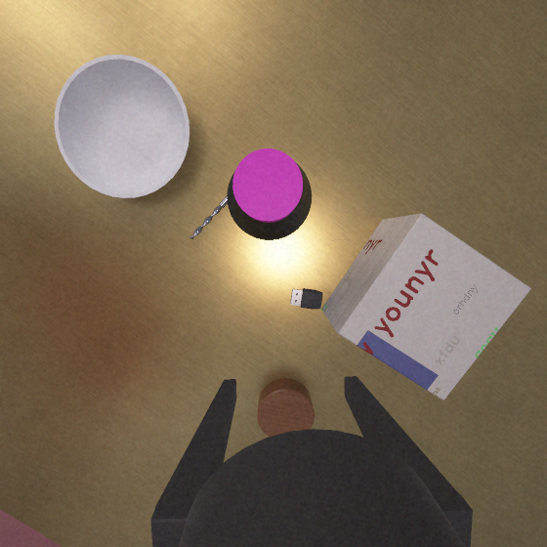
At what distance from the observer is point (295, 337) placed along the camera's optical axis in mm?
254

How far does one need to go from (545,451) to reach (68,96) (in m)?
0.523

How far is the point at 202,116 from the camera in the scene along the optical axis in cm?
22.9

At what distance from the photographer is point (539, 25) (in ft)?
0.719

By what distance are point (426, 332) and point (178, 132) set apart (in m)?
0.237

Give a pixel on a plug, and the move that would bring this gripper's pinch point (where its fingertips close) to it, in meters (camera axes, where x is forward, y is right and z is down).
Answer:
[307,298], offset (0.077, 0.019, -0.046)

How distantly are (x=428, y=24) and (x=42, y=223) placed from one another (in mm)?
359

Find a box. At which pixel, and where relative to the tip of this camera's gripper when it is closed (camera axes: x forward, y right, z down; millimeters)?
(423, 302), offset (17, 88, -49)

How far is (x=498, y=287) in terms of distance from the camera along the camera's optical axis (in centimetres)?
18.0

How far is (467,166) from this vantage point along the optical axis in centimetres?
23.3

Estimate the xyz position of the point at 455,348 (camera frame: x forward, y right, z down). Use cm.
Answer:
(18.6, 12.2, 5.0)

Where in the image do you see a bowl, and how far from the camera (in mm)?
(121, 126), 226 mm

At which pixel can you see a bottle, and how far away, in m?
(269,194), 0.118 m

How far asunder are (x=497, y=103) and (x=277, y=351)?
0.915 feet

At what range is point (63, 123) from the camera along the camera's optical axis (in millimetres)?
213

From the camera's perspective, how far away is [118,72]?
0.695ft

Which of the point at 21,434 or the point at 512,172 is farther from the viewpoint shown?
the point at 21,434

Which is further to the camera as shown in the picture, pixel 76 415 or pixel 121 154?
pixel 76 415

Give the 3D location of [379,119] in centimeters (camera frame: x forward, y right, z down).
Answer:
(22.9, 8.8, -12.7)

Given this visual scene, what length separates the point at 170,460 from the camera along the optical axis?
0.271 m

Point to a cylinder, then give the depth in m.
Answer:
[284,407], 0.240 m
